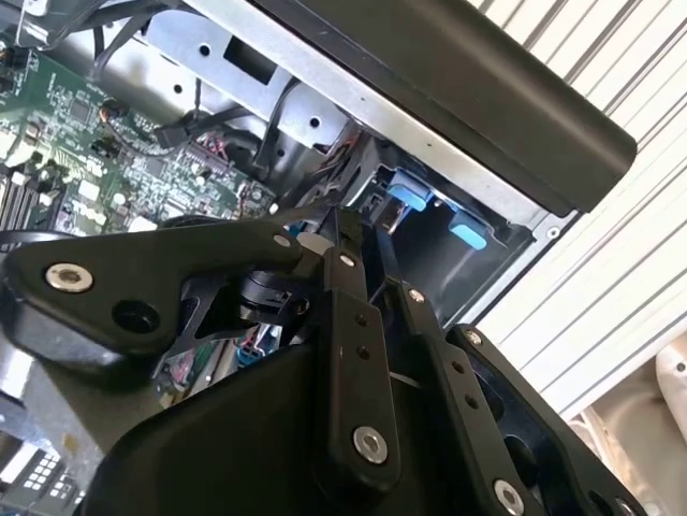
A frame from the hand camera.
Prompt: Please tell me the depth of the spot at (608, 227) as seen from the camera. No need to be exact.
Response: Somewhere near 13 inches.

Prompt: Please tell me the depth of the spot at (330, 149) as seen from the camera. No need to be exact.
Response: Somewhere near 9 inches.

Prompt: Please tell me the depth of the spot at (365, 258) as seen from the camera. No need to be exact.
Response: Somewhere near 6 inches.

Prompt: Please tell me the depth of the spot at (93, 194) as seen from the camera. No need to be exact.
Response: Somewhere near 12 inches.

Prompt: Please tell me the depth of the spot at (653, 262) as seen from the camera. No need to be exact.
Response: Somewhere near 14 inches.

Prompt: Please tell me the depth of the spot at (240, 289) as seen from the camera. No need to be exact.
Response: Somewhere near 4 inches.

